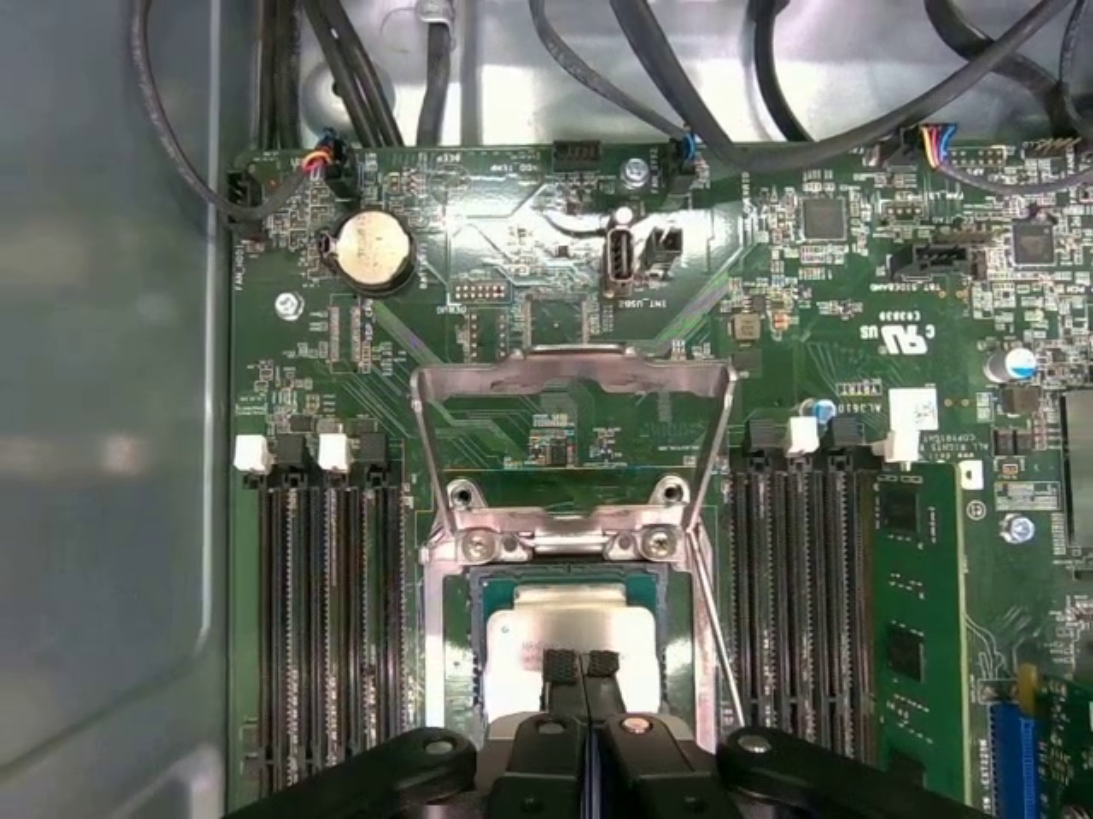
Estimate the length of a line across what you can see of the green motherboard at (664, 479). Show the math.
Physical size ≈ 21.9 cm
Edge pixels: (237, 478), (1077, 481)
Size in pixels = √((1077 − 237)² + (481 − 478)²) = 840 px
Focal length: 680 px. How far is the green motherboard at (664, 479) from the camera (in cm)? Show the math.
Depth = focal length × physical size / size in pixels = 680 × 21.9 / 840 = 17.7 cm
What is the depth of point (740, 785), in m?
0.101
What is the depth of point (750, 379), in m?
0.183
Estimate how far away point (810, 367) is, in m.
0.183
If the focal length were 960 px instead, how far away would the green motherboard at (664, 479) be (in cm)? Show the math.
Depth = focal length × physical size / size in pixels = 960 × 21.9 / 840 = 25.0 cm
